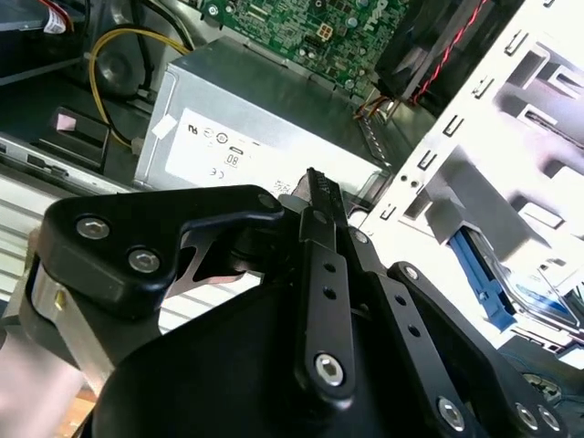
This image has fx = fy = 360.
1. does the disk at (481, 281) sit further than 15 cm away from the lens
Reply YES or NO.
YES
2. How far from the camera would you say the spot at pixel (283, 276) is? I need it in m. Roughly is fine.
0.11 m
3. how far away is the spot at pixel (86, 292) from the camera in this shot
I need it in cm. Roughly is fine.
7 cm
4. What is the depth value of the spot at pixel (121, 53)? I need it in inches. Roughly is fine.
13 in
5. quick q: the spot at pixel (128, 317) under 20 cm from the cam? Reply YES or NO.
YES
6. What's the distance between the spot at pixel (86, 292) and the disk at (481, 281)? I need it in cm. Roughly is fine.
32 cm
